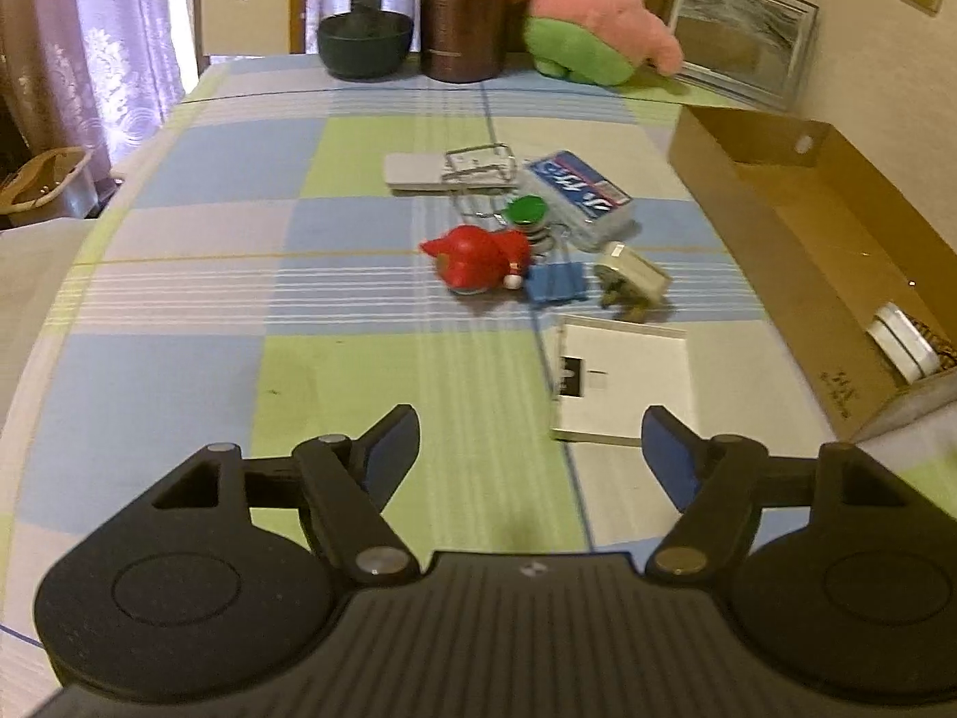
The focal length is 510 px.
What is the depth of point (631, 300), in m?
0.34
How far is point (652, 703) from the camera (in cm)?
3.7
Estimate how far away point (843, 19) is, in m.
0.53
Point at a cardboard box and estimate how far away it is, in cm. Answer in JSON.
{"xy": [828, 243], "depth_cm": 43.4}
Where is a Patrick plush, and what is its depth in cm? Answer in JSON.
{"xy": [589, 27], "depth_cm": 53.2}
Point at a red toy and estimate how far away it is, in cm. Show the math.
Location: (476, 259)
Opposite edges: (435, 263), (530, 252)
Size in the image = sqrt((530 - 435)^2 + (263 - 252)^2) = 96 px
Actual size: about 6.4 cm
Depth = focal length * actual size / size in the image = 510 * 6.4 / 96 = 34.0 cm
